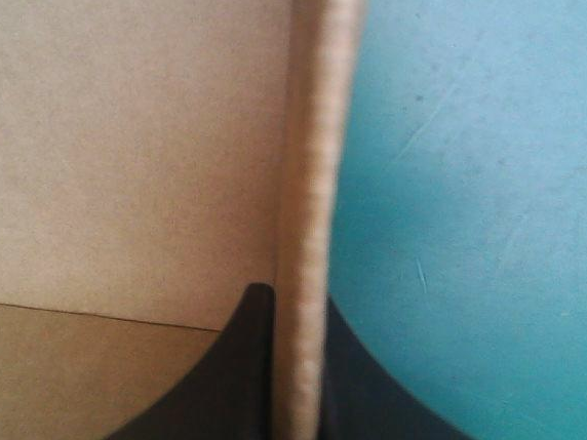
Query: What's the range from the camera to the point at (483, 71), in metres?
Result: 0.145 metres.
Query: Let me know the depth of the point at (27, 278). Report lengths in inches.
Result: 7.1 inches.
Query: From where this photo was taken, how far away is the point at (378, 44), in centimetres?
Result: 14.4 centimetres.
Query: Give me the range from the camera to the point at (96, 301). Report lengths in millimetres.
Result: 180 millimetres.
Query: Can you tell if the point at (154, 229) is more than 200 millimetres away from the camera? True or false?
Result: False.
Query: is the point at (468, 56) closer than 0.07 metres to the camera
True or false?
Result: False.
